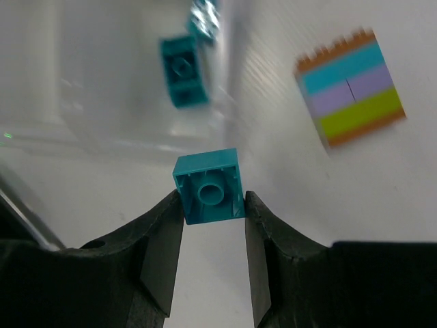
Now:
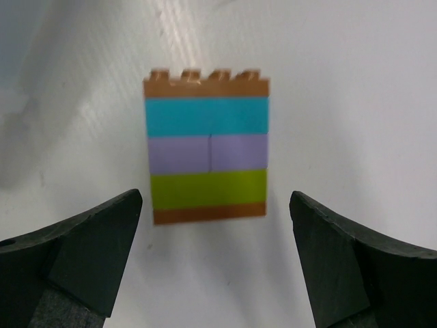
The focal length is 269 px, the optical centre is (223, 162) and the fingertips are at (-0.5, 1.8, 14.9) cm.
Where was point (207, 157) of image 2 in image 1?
[350, 92]
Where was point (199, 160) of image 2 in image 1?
[345, 96]
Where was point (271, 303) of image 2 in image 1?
out of view
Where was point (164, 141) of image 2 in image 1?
[320, 94]
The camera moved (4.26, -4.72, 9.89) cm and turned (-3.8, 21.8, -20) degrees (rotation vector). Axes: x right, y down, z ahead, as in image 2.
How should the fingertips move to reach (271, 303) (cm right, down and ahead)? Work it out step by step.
Match in image 1: out of view, so can't triangulate
Estimated depth ≈ 20.0 cm
Right of the camera = (x − centre x) × depth ÷ focal length = (271 − 223) × 20.0 ÷ 269 = 3.6 cm
Down from the camera = (y − centre y) × depth ÷ focal length = (303 − 162) × 20.0 ÷ 269 = 10.5 cm
From the fingertips = (right, down, depth) − fingertips = (3.6, 10.5, 20.0) − (-0.5, 1.8, 14.9) = (4.1, 8.7, 5.1) cm
Between the fingers? no
